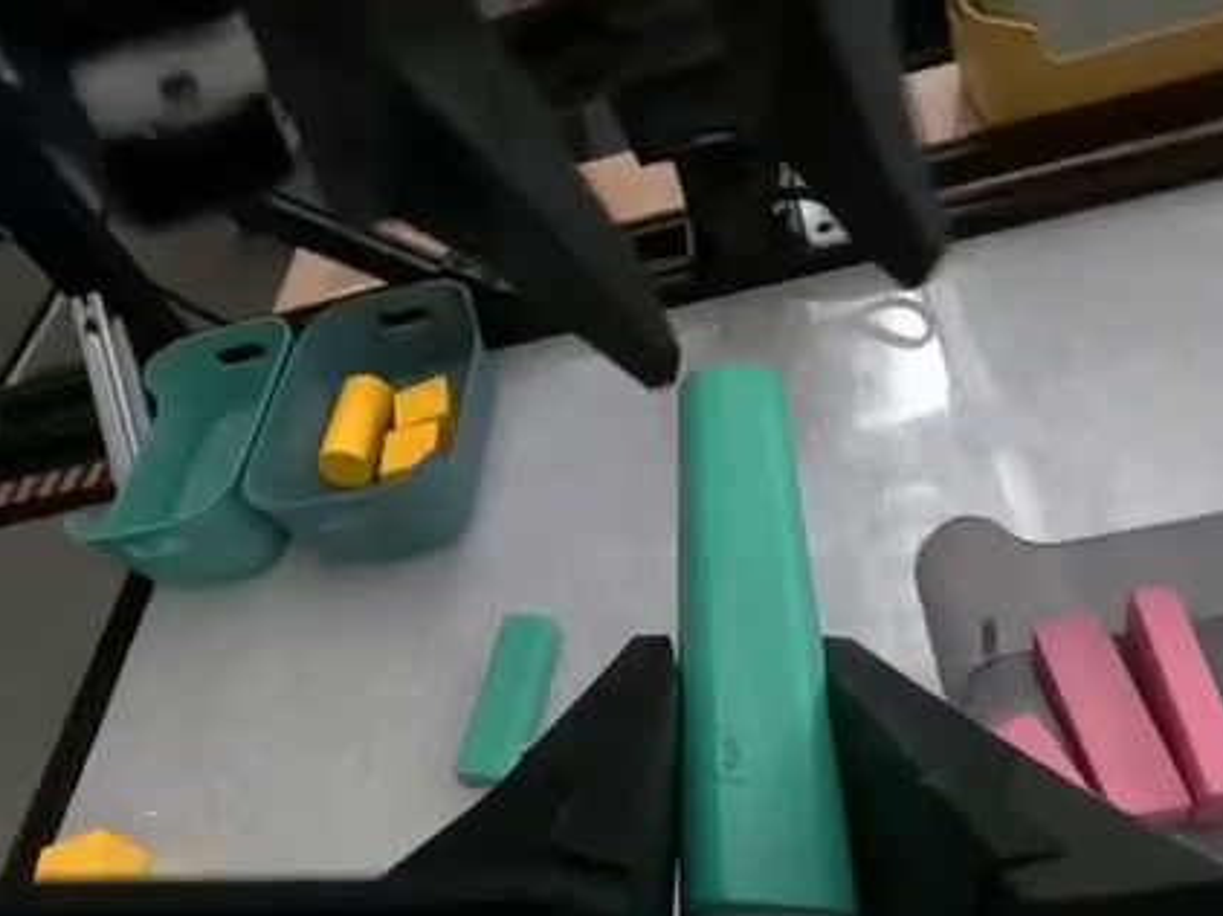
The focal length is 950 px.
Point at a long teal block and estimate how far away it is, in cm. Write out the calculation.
Pixel: (749, 627)
Opposite edges: (682, 690), (827, 689)
Apparent size = √((827 − 682)² + (690 − 689)²) = 145 px
Actual size ≈ 1.4 cm
Depth = focal length × actual size ÷ apparent size = 950 × 1.4 ÷ 145 = 9.2 cm
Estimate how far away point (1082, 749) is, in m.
0.313
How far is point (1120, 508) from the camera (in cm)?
39.0
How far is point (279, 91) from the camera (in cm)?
15.2
